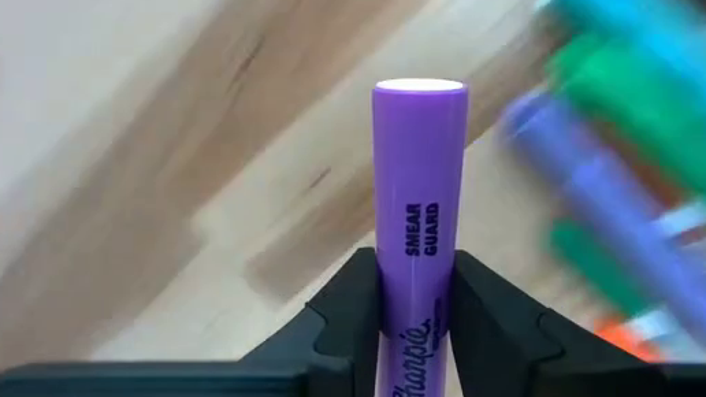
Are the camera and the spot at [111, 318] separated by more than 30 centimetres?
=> no
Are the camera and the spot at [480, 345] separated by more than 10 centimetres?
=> no
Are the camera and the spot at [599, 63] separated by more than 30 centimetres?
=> no
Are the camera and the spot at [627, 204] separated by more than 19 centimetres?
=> no
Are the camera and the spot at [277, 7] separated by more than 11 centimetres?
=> yes
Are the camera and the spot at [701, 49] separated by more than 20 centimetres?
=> no
